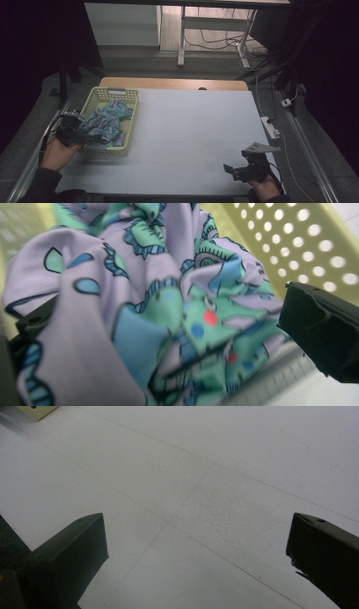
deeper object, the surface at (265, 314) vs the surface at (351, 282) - The surface at (351, 282).
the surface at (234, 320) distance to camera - 9.3cm.
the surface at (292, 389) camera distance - 17.6cm.
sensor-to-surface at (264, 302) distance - 10.5cm.
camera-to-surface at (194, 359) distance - 8.2cm.
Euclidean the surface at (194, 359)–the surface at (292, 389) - 15.1cm.
